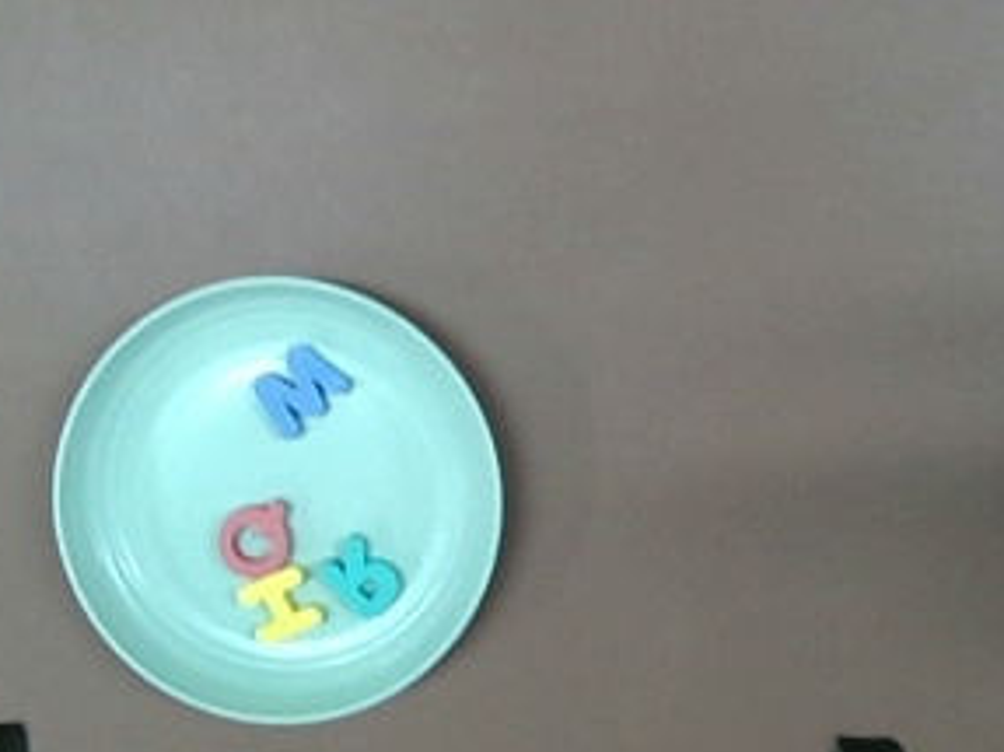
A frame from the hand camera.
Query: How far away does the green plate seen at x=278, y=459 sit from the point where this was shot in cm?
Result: 61.8
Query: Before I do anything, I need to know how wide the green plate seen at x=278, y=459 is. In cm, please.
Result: 19.8
